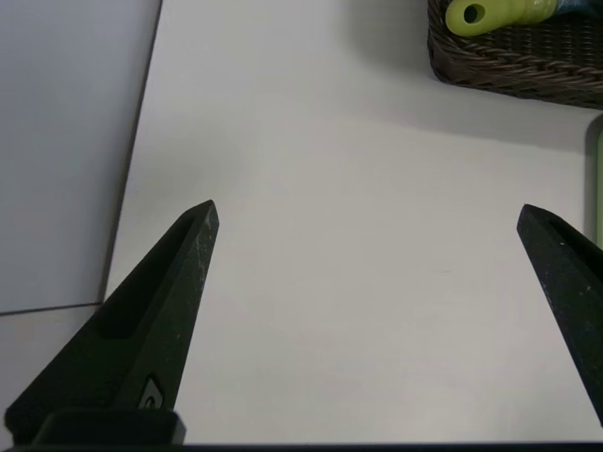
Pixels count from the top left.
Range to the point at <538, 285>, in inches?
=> About 13.9 inches from the camera.
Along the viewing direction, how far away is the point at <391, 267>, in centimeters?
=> 35.3 centimeters.
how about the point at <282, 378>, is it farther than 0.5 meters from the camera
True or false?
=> false
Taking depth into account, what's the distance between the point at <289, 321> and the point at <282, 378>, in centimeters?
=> My estimate is 4.7 centimeters.
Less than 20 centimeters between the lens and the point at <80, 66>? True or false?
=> false
